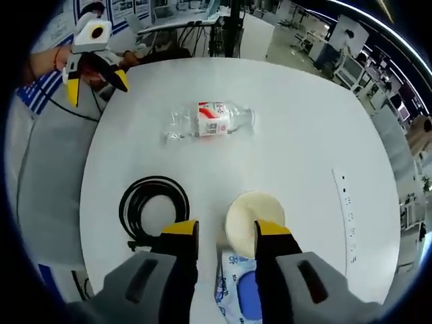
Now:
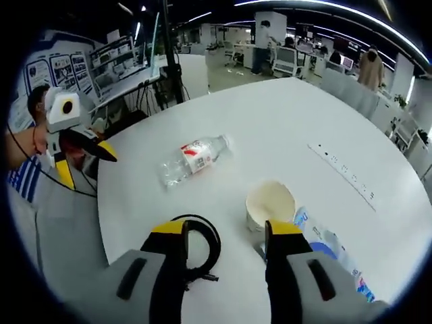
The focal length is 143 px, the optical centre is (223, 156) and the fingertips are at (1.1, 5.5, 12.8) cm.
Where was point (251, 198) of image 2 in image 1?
[241, 199]
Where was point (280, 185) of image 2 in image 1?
[275, 202]
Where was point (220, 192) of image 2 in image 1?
[217, 170]
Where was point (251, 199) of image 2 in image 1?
[240, 200]
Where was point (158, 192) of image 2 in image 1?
[155, 142]
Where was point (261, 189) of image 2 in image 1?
[255, 196]
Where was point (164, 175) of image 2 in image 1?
[169, 124]
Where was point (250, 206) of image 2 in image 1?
[234, 206]
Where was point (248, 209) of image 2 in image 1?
[230, 209]
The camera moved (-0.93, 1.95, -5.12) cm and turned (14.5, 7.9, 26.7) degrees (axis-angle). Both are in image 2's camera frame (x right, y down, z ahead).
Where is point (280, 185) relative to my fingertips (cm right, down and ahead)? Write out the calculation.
In image 1: (275, 202)
Lens distortion: small
Corrected for the turn = (275, 202) rotated by (-14.5, -7.9, -26.7) degrees = (282, 215)
Disparity in y = 215 - 185 = 30 px
Pixels from centre = 215 - 156 = 59 px
Depth = (focal length × move down - pixels from centre × move ahead) / disparity = (143 × 1.95 - 59 × (-5.12)) / 30 = (278.85 - (-302.08)) / 30 = 580.93 / 30 = 19.4 cm
Right of the camera ≈ 8.3 cm
Down from the camera ≈ 4.3 cm
Offset = (right, down, depth) - fingertips = (8.3, 4.3, 19.4) - (1.1, 5.5, 12.8) = (7.2, -1.2, 6.6) cm
Would closing now pinch that exact spot? no
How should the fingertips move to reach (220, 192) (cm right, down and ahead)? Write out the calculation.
In image 1: (217, 170)
Lens distortion: small
Corrected for the turn = (217, 170) rotated by (-14.5, -7.9, -26.7) degrees = (213, 213)
Disparity in y = 213 - 192 = 21 px
Pixels from centre = 213 - 156 = 57 px
Depth = (focal length × move down - pixels from centre × move ahead) / disparity = (143 × 1.95 - 57 × (-5.12)) / 21 = (278.85 - (-291.84)) / 21 = 570.69 / 21 = 27.2 cm
Right of the camera ≈ -0.7 cm
Down from the camera ≈ 7.1 cm
Offset = (right, down, depth) - fingertips = (-0.7, 7.1, 27.2) - (1.1, 5.5, 12.8) = (-1.8, 1.6, 14.4) cm
Would closing now pinch that exact spot? no
